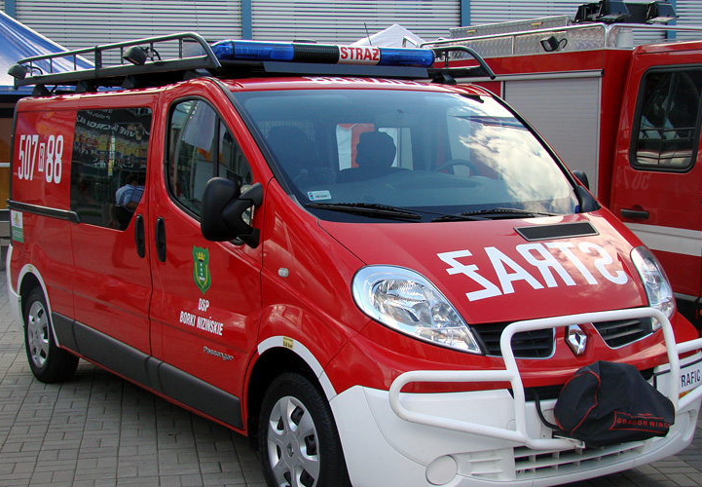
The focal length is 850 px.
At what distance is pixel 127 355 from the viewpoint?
207 inches

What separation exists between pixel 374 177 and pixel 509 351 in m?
1.27

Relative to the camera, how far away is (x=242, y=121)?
167 inches

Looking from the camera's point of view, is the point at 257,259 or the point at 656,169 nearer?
the point at 257,259

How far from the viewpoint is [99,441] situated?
5229 millimetres

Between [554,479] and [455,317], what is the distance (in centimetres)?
80

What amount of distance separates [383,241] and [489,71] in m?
2.18

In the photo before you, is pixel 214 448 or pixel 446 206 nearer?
pixel 446 206

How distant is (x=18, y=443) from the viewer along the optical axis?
206 inches

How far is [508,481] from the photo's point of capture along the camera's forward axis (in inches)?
135

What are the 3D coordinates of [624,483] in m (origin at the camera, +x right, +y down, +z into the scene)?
(1.41, 1.23, 4.31)

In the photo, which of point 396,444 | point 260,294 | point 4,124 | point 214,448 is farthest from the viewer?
point 4,124

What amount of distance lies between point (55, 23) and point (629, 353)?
16824 millimetres

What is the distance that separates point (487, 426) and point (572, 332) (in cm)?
60

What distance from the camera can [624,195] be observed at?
6.20 m

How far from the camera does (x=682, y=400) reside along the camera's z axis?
3.67 metres

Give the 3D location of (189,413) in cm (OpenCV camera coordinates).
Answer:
(-109, 115, 574)

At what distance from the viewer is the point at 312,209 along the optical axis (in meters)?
3.88

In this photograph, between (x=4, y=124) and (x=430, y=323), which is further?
(x=4, y=124)

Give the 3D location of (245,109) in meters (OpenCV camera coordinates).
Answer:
(-0.53, -0.67, 4.30)

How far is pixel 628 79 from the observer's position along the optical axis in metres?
6.29

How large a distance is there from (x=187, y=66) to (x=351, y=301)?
6.51ft

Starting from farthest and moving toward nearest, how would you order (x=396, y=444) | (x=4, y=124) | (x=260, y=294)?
(x=4, y=124)
(x=260, y=294)
(x=396, y=444)
